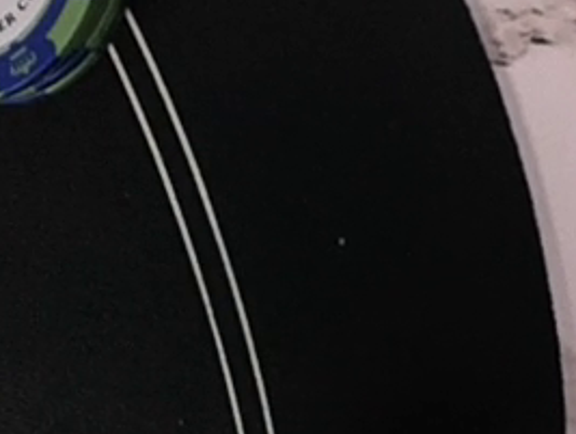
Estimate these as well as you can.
In the real scene, the spot at pixel (x=238, y=130) and the spot at pixel (x=447, y=385) are separated by 5 cm, point to point.
The 3D distance between the spot at pixel (x=436, y=344) and the spot at pixel (x=503, y=324) comes to 1 cm.
The spot at pixel (x=389, y=18) lies at a distance from the spot at pixel (x=564, y=221) of about 4 cm.
From the look of it, the spot at pixel (x=389, y=18) is 11 cm from the camera.
The spot at pixel (x=447, y=385) appears at a camera distance of 11 cm.
The camera depth at the spot at pixel (x=141, y=167) is 12 cm.
